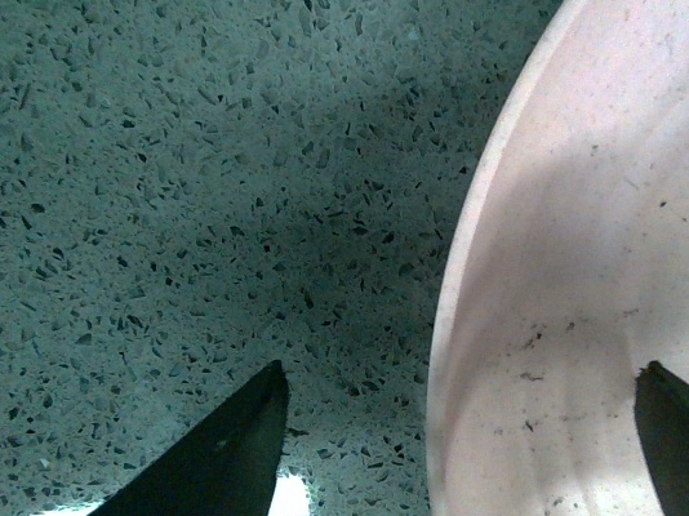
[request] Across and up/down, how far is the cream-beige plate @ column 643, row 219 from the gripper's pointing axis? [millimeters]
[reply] 38 mm to the right / 27 mm up
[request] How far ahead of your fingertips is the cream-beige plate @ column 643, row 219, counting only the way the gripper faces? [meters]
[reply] 0.018 m
